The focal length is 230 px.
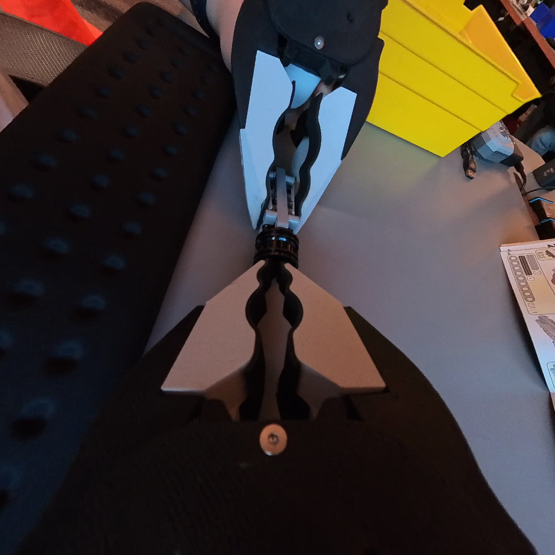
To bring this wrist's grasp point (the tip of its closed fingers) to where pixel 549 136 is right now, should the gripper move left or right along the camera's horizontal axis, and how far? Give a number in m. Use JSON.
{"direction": "right", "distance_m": 1.890}

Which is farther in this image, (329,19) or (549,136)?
(549,136)

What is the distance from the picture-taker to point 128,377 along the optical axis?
0.220ft

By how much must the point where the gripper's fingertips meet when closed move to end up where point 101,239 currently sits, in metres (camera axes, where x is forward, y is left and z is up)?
(-0.036, 0.087, 0.006)

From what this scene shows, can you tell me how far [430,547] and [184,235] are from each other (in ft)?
0.52

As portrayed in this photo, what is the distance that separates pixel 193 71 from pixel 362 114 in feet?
0.45

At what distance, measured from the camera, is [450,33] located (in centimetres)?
21.0

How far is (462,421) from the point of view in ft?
0.61

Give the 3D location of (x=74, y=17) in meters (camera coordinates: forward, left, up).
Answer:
(0.796, 0.695, 0.890)

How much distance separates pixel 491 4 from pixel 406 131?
11.863ft

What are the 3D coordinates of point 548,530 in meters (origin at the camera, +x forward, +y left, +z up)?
(0.180, -0.210, -0.196)

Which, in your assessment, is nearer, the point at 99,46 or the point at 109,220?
the point at 109,220

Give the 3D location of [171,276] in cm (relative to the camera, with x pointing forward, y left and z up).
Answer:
(14.1, 6.4, 0.1)

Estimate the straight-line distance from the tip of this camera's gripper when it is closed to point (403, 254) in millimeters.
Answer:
153

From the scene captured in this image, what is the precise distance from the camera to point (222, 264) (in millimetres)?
160

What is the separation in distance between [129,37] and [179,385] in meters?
0.25

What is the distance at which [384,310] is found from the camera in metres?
0.20

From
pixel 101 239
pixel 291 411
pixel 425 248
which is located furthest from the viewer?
pixel 425 248

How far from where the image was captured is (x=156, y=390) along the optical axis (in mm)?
64

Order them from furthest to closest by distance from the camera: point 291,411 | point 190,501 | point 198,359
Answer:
point 291,411 > point 198,359 > point 190,501

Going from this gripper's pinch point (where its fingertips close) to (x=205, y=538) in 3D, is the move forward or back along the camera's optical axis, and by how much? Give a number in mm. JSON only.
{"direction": "back", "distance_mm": 115}

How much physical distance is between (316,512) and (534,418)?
12.19 inches

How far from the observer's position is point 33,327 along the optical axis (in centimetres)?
9.6

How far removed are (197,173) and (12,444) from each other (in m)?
0.16

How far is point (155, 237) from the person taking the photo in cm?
13.0

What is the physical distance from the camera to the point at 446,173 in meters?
0.34

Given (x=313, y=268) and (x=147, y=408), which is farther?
(x=313, y=268)
